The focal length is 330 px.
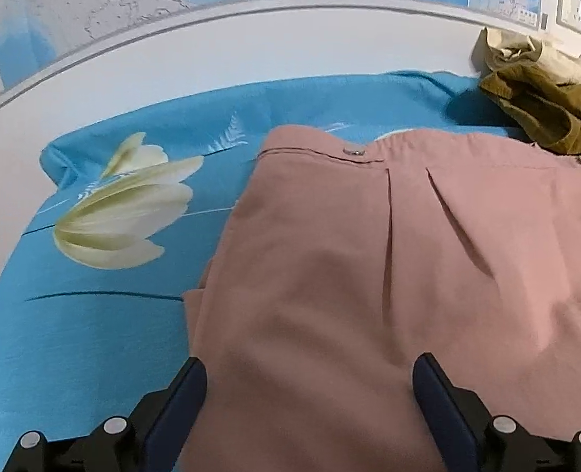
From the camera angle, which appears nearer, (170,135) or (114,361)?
(114,361)

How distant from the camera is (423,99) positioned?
0.376 m

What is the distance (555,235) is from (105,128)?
0.481 m

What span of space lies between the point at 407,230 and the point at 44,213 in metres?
0.363

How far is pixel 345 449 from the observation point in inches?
3.70

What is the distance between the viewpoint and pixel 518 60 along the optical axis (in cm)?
28.8

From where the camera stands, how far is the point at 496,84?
0.300 meters

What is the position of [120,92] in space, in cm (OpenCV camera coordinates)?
(-21.9, -19.1, 34.9)

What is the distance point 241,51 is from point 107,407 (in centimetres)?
37.4

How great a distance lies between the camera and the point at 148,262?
0.214 metres

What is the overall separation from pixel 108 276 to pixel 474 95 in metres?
0.471

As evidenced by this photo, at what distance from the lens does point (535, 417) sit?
90mm

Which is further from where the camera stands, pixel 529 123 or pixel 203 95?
pixel 203 95

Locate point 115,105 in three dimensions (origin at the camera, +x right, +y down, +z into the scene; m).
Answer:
(-0.230, -0.178, 0.358)

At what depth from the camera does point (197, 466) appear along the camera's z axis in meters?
0.096

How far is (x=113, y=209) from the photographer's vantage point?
27.1cm

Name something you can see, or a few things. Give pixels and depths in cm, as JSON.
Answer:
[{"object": "pink trousers", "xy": [413, 292], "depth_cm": 13.6}]

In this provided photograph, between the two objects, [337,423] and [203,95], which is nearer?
[337,423]
